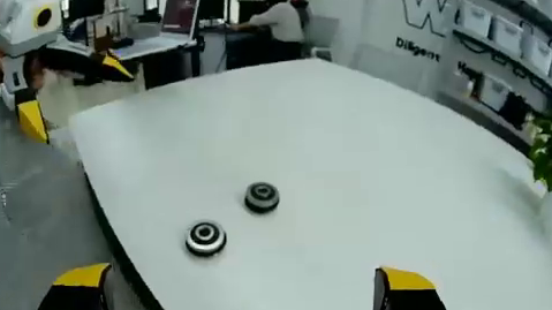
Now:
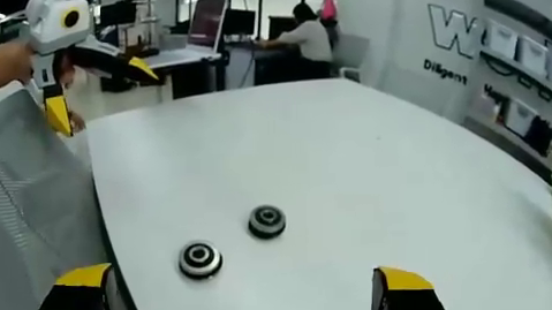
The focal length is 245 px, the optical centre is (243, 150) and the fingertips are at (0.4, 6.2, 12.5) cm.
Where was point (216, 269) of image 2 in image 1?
[221, 247]
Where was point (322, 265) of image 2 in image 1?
[318, 239]
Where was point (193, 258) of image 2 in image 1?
[199, 237]
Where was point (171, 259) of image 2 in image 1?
[177, 239]
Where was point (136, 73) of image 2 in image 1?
[110, 72]
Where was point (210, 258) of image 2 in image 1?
[215, 236]
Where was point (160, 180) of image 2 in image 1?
[153, 165]
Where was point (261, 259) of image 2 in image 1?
[260, 235]
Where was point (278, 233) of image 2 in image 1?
[273, 207]
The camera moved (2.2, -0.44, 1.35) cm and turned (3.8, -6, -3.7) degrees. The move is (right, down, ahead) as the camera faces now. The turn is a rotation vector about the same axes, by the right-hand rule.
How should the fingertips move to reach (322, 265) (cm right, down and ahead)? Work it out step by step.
In image 1: (318, 239)
Lens distortion: too large to triangulate
Depth: about 23.6 cm
Right of the camera: about 8.5 cm
Down from the camera: about 12.6 cm
Offset = (right, down, depth) - fingertips = (8.5, 12.6, 23.6) - (0.4, 6.2, 12.5) = (8.1, 6.4, 11.1) cm
Between the fingers? no
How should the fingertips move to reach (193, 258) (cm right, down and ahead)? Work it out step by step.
In image 1: (199, 237)
Lens distortion: too large to triangulate
Depth: about 21.6 cm
Right of the camera: about -4.9 cm
Down from the camera: about 10.4 cm
Offset = (right, down, depth) - fingertips = (-4.9, 10.4, 21.6) - (0.4, 6.2, 12.5) = (-5.3, 4.2, 9.1) cm
Between the fingers? no
